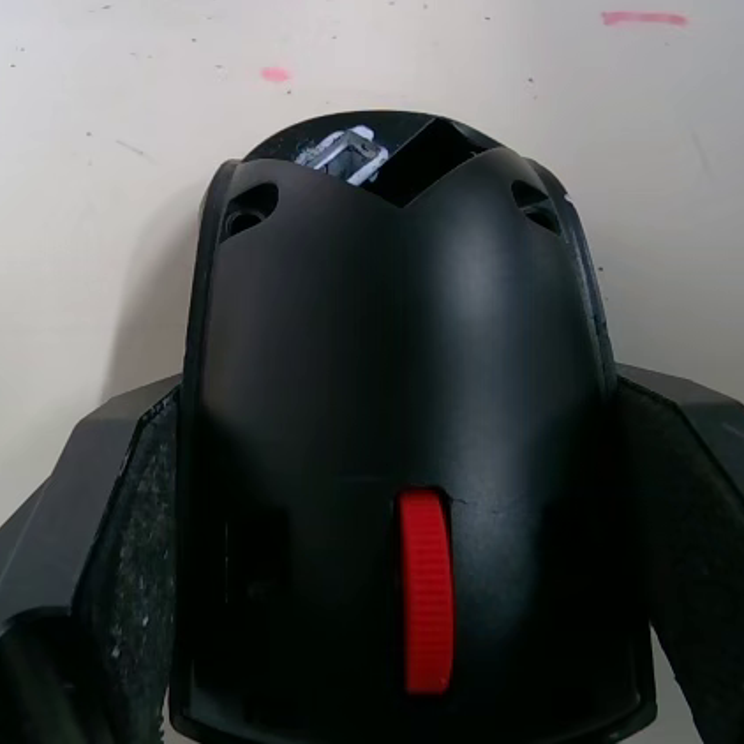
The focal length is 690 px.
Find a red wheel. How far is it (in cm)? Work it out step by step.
Position in the image: (424, 614)
Edges: (424, 490), (431, 693)
Apparent size = √((431 − 424)² + (693 − 490)²) = 203 px
Actual size ≈ 2.0 cm
Distance = focal length × actual size ÷ apparent size = 690 × 2.0 ÷ 203 = 6.8 cm
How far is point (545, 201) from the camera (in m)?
0.104
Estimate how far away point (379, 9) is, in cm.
16.5
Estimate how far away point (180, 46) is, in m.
0.155
